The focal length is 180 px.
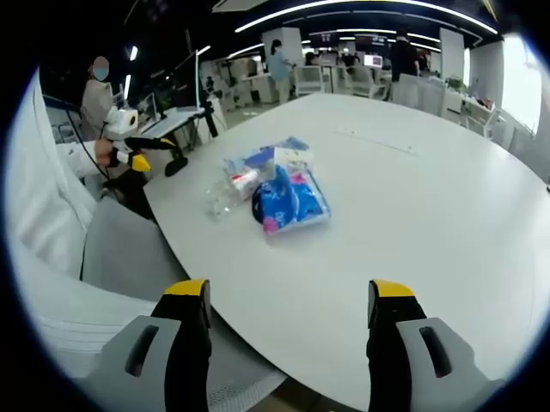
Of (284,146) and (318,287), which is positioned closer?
(318,287)

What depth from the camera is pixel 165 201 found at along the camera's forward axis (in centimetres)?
43.5

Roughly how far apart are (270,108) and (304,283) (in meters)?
4.09

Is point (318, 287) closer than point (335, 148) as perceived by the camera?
Yes

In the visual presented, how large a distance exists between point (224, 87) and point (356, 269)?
5.62 metres

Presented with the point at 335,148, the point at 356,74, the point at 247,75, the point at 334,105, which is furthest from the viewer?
the point at 247,75

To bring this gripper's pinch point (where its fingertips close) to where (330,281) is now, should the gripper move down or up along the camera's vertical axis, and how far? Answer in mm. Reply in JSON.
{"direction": "down", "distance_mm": 59}

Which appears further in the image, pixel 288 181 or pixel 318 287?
pixel 288 181

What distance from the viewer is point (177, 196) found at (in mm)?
440

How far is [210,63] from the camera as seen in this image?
4.06 m

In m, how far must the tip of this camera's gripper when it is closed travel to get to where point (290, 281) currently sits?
0.13

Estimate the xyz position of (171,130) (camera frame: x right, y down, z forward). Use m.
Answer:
(-0.399, -0.245, 0.514)

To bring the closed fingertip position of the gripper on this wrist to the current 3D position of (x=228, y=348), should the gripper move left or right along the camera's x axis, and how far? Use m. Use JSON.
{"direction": "left", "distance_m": 0.087}

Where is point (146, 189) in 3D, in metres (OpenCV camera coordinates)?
(-0.498, -0.038, 0.514)

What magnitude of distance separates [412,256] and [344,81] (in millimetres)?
4060

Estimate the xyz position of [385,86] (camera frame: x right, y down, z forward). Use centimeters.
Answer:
(159.5, -181.0, 214.8)

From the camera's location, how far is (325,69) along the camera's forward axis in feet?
9.46

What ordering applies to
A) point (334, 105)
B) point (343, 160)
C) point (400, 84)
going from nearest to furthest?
point (343, 160) < point (334, 105) < point (400, 84)

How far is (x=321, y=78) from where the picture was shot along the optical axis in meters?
2.46

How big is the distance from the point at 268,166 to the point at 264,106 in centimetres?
425.2

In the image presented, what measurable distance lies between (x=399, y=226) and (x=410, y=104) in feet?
4.91

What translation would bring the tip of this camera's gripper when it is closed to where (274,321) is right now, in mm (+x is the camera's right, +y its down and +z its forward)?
(-25, 103, 71)

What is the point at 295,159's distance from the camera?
369 millimetres

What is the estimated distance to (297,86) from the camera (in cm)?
265.9

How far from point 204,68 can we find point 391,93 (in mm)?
5184

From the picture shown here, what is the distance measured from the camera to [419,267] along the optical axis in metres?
0.21

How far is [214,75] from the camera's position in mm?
4247
